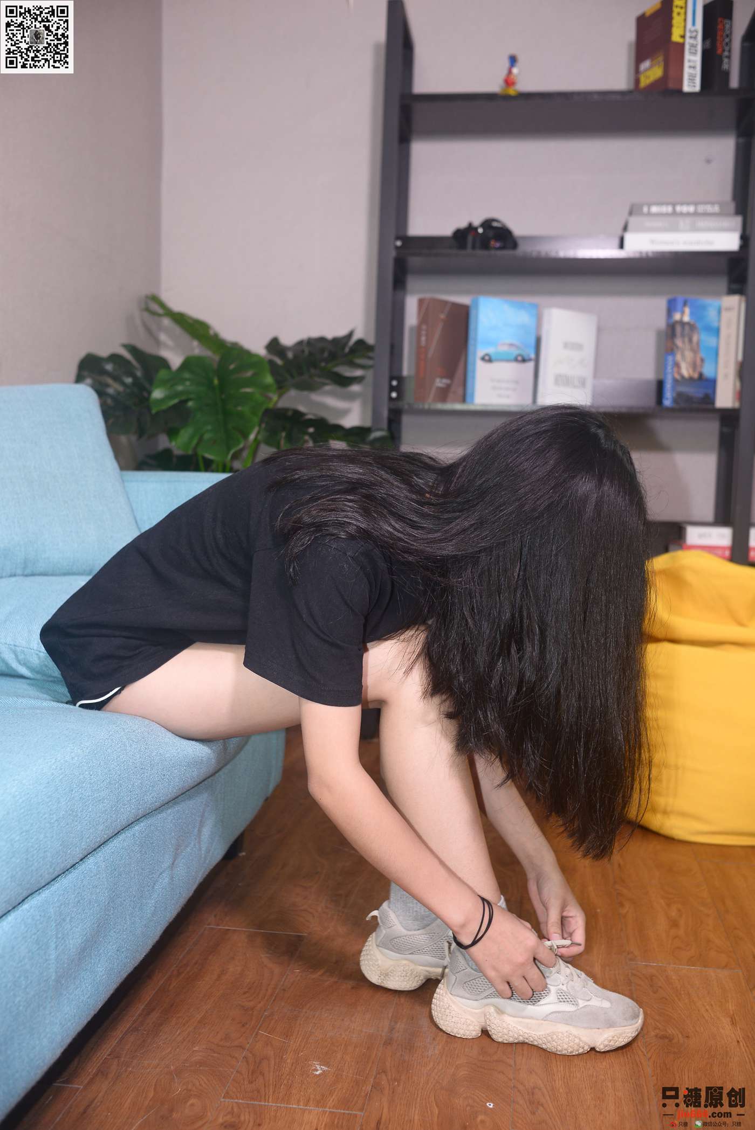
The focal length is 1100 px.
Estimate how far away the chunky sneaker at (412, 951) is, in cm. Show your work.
Edges: (360, 952), (450, 952)
Real size across the view ≈ 12.7 cm
Size in the image = 450 − 360 = 90 px
Depth = focal length × real size ÷ size in the image = 1100 × 12.7 ÷ 90 = 155.2 cm
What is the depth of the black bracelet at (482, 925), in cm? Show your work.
Edges: (491, 902), (457, 946)
Real size across the view ≈ 6.9 cm
Size in the image = √((491 − 457)² + (946 − 902)²) = 56 px
Depth = focal length × real size ÷ size in the image = 1100 × 6.9 ÷ 56 = 135.5 cm
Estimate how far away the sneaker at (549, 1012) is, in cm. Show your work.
Edges: (437, 987), (644, 1021)
Real size across the view ≈ 27.2 cm
Size in the image = √((644 − 437)² + (1021 − 987)²) = 210 px
Depth = focal length × real size ÷ size in the image = 1100 × 27.2 ÷ 210 = 142.5 cm
